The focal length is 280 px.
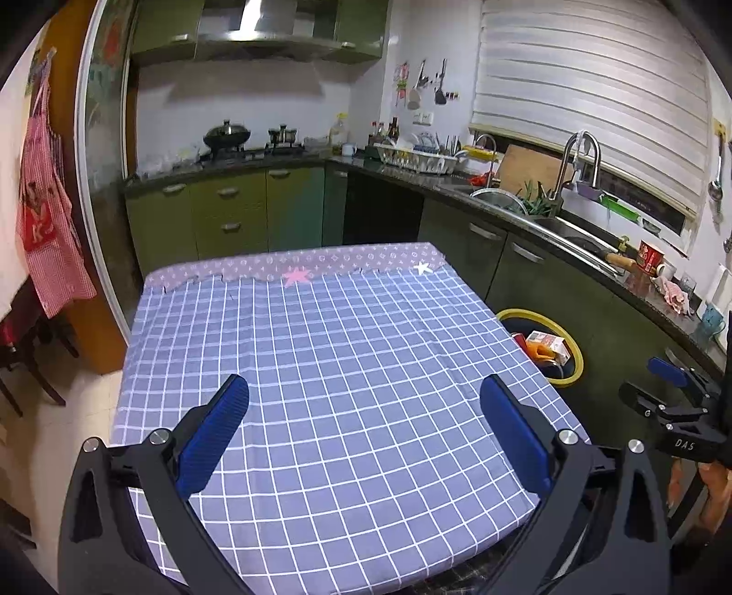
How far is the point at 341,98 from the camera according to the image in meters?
1.909

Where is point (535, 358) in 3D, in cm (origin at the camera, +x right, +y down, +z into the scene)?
(34.7, 11.6, 48.0)

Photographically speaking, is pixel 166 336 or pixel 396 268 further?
pixel 396 268

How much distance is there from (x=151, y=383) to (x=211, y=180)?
1422mm

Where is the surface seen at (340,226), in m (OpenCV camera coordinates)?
(-0.140, -0.456, 1.707)

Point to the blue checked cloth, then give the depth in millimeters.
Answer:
(320, 366), 351 millimeters

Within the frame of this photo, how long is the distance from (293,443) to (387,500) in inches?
4.39

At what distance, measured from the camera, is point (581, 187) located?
0.930 metres

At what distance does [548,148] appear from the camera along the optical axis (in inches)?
40.82

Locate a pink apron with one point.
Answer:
(45, 229)

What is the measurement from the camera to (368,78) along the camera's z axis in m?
1.705

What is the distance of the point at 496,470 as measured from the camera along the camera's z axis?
0.238 m

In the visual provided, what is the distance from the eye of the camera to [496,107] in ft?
3.920

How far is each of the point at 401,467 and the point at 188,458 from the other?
237 mm

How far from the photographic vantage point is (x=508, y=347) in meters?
0.410

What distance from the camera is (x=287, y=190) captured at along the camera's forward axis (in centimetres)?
161.8

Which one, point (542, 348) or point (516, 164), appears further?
point (516, 164)

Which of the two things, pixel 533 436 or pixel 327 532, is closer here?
pixel 533 436

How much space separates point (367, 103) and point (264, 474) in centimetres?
232.7
